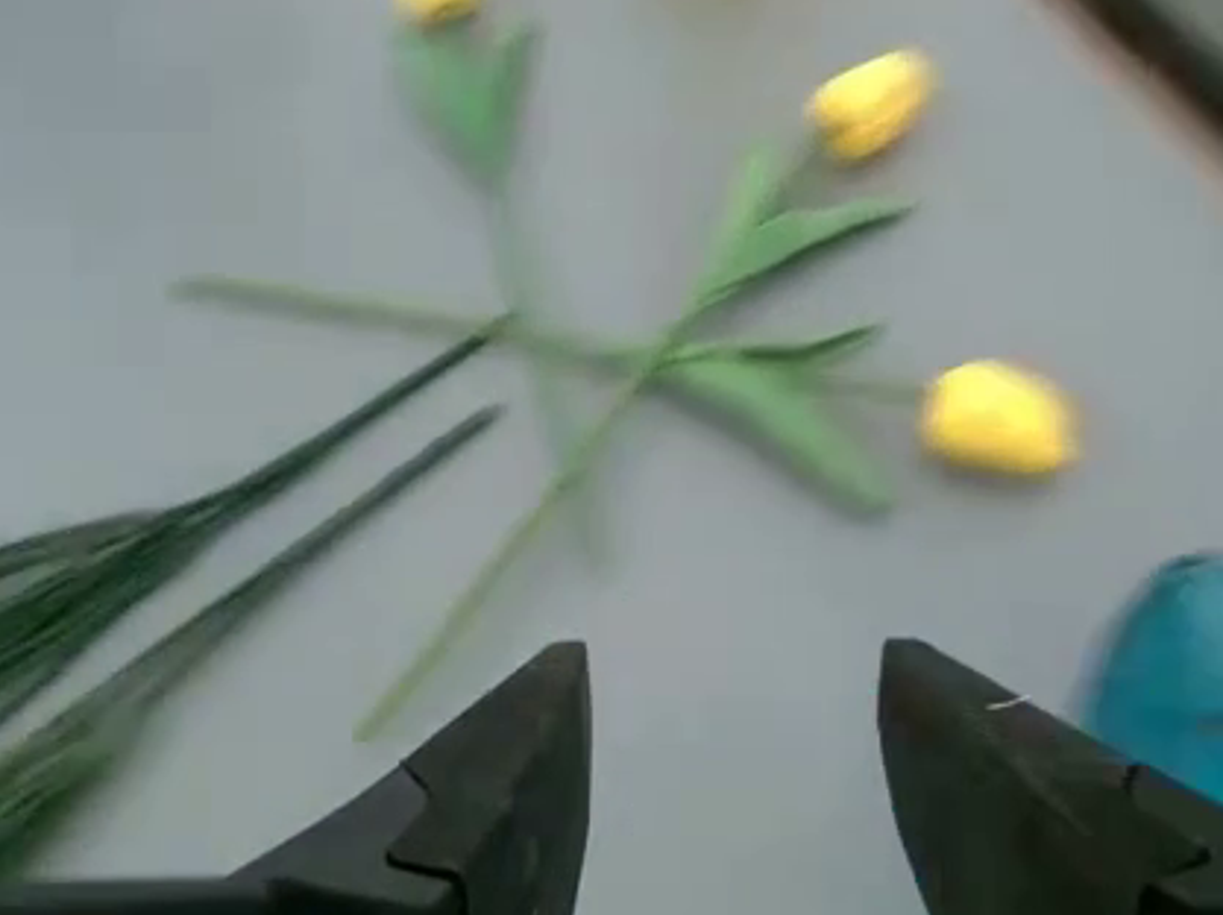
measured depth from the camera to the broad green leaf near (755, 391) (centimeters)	33
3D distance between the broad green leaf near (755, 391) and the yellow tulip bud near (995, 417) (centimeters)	8
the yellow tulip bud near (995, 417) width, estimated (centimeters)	5
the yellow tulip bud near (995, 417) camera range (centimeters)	31
